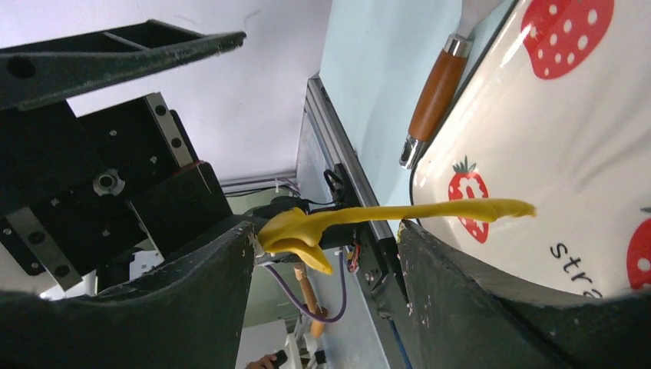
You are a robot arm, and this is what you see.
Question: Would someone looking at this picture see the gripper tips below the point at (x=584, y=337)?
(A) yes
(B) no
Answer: B

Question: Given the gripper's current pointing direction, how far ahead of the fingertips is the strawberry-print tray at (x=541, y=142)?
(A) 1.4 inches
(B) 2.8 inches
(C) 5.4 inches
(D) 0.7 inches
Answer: B

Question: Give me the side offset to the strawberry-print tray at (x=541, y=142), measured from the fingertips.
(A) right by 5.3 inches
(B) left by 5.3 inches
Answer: A

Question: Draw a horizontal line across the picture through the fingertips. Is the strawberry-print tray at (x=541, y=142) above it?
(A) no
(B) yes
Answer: B

